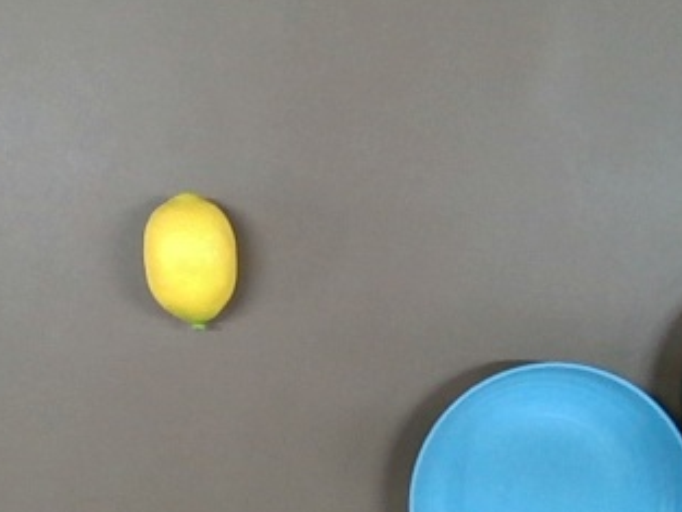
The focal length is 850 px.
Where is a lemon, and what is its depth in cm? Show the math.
Location: (192, 247)
Edges: (190, 194), (190, 323)
Apparent size = 323 − 194 = 129 px
Real size ≈ 8.8 cm
Depth = focal length × real size ÷ apparent size = 850 × 8.8 ÷ 129 = 58.0 cm
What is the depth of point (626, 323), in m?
0.602
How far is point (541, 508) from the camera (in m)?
0.594
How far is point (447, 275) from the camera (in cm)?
60.8
